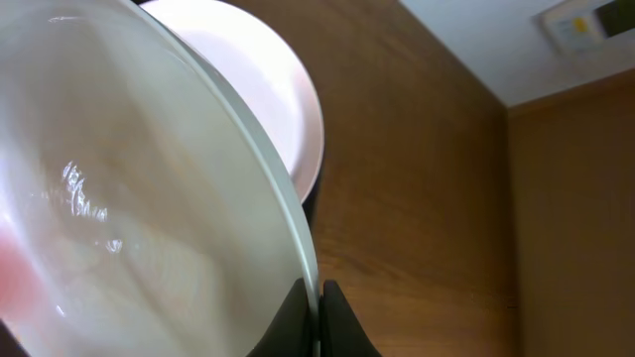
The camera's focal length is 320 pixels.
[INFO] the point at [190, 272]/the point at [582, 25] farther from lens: the point at [582, 25]
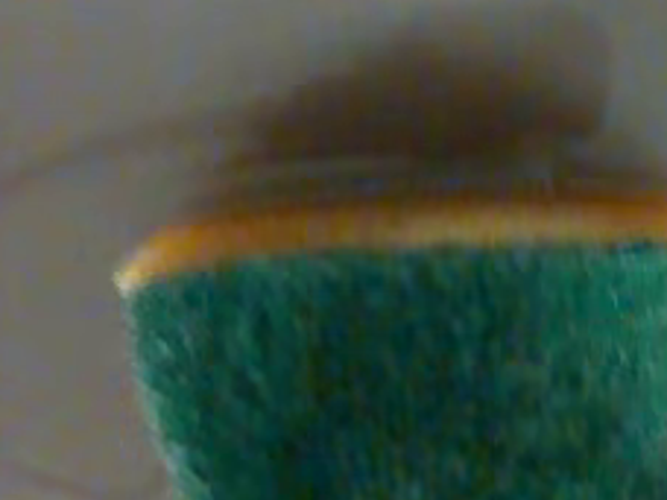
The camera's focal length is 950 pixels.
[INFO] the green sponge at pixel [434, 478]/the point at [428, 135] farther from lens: the point at [428, 135]
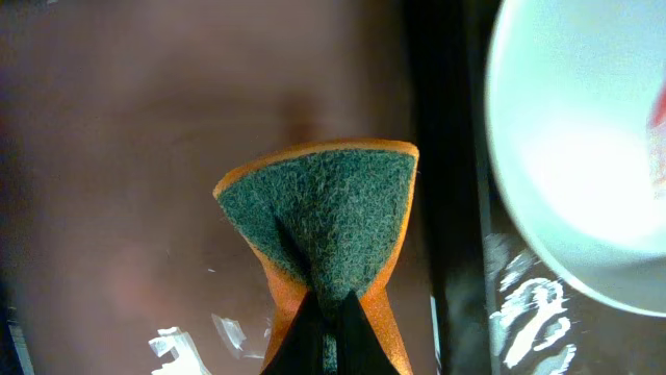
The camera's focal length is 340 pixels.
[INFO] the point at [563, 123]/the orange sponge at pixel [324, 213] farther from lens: the point at [563, 123]
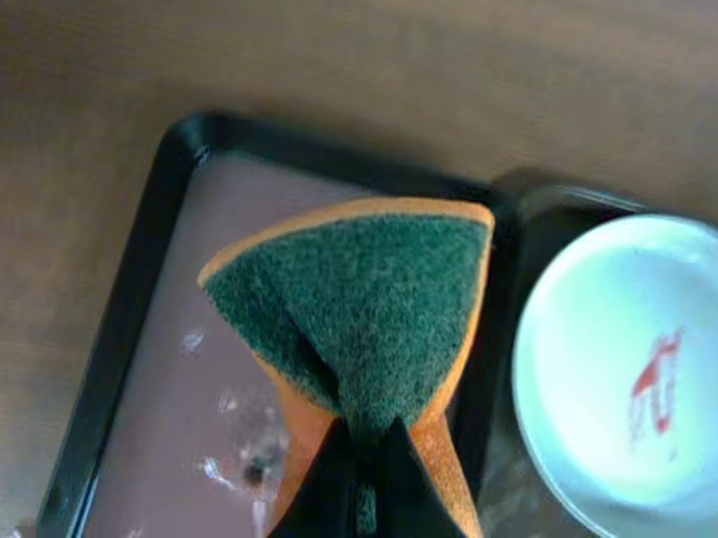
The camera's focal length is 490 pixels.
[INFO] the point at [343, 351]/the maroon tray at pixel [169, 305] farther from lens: the maroon tray at pixel [169, 305]
